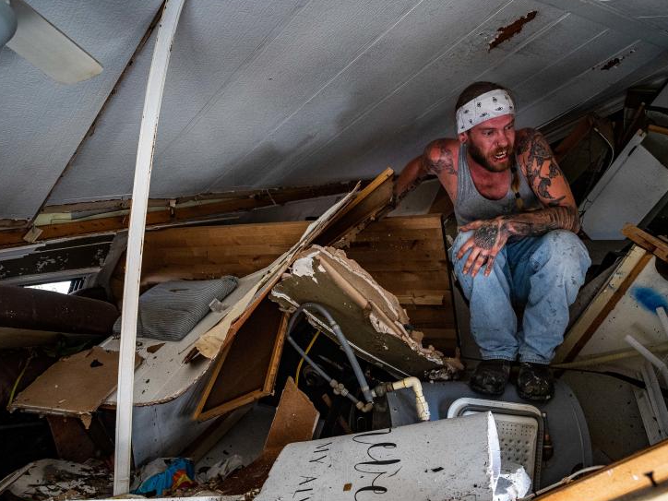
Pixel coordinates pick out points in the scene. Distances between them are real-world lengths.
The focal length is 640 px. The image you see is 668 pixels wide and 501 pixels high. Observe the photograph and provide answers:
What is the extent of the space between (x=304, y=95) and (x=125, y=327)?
1.14 m

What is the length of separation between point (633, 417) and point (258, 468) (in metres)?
1.45

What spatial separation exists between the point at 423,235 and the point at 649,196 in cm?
129

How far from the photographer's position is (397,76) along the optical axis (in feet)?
8.52

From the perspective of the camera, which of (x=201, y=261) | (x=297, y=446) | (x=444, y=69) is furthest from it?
(x=201, y=261)

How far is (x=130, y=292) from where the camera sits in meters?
1.93

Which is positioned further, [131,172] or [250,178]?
[250,178]

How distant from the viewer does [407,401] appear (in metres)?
2.28

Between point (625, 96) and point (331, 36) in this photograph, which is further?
point (625, 96)

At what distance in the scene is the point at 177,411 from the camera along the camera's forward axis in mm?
2768

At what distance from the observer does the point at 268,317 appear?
8.72 feet

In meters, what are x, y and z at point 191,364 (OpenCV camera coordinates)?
(-0.53, 0.42, 2.37)

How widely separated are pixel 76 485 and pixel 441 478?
5.20 feet

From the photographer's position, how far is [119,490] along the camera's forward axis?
6.46ft

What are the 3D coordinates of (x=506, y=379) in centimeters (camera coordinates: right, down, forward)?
(63, 47, 238)

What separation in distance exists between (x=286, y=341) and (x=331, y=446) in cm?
120

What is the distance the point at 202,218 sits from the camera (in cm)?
348

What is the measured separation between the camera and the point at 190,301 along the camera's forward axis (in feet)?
9.24

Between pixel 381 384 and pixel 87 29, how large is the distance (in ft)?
4.98

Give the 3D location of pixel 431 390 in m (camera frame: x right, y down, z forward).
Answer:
(0.35, 0.51, 2.36)

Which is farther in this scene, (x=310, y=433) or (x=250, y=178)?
(x=250, y=178)

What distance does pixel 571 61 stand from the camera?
2.95 m

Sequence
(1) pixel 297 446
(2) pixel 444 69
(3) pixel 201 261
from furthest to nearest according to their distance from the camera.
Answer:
(3) pixel 201 261 → (2) pixel 444 69 → (1) pixel 297 446
